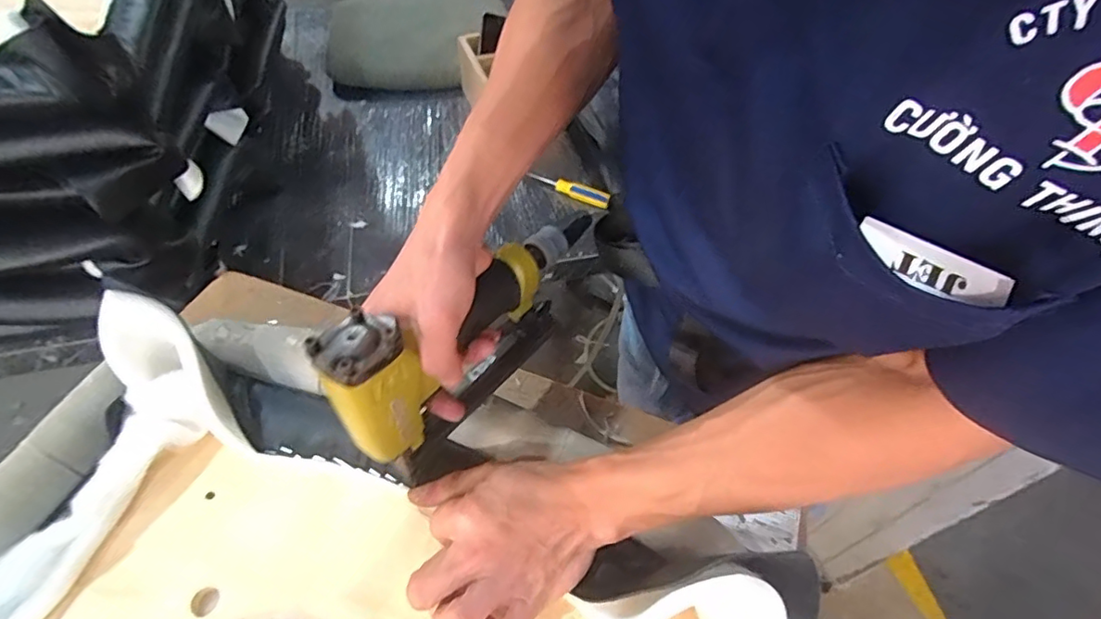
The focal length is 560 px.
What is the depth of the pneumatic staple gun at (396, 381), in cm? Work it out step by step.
Endpoints: (319, 385), (597, 261)
Real size ≈ 22.4 cm
Size in the image = √((597 − 319)² + (385 − 261)²) = 304 px
Distance = focal length × real size / size in the image = 560 × 22.4 / 304 = 41.3 cm
